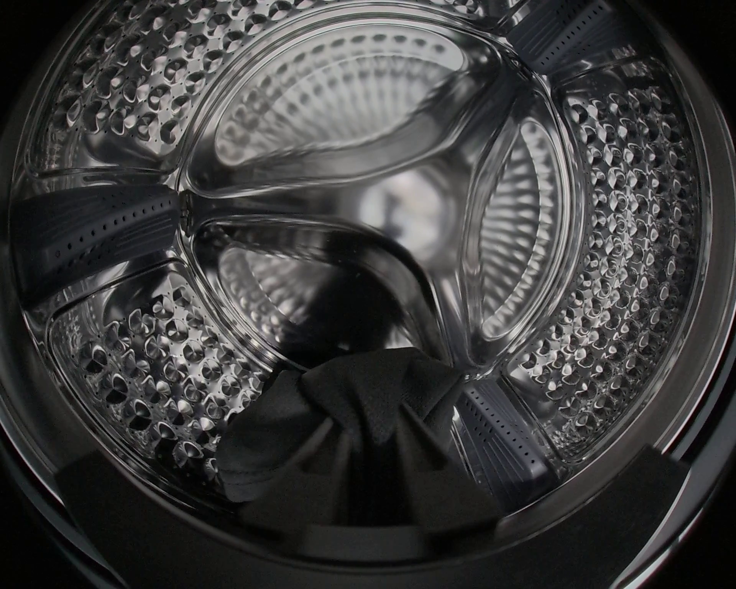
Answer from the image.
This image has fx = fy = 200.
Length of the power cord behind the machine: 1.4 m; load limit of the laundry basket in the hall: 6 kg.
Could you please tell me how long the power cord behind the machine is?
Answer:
The power cord behind the machine is 1.4 m long.
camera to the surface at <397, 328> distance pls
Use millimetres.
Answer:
230 millimeters
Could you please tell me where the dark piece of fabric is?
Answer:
The dark fabric is lying at the bottom of the metal drum, just beyond the gripper's fingers.
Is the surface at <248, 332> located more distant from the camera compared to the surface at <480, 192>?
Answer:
yep
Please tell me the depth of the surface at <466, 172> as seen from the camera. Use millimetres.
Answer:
150 millimeters
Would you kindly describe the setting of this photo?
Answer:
The photo shows the inside of a shiny, perforated metal drum, like that of a washing machine or dryer.
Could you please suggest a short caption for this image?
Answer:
Gripper reaching for dark cloth in a drum
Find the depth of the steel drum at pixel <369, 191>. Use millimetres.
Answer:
157 millimeters
